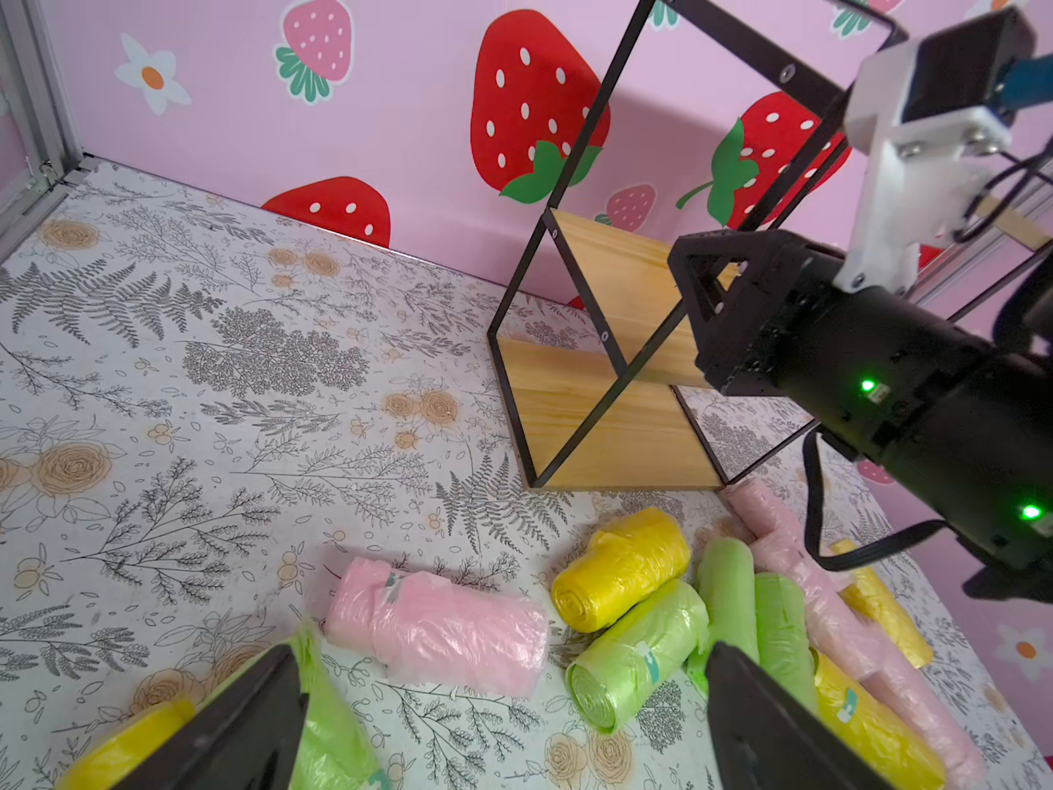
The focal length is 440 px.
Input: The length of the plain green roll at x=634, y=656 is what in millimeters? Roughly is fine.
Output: It's about 135 millimeters long.
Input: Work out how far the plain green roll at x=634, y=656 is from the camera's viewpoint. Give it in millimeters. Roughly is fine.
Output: 332 millimeters from the camera.
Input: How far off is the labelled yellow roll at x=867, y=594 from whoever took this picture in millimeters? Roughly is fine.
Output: Roughly 473 millimeters.
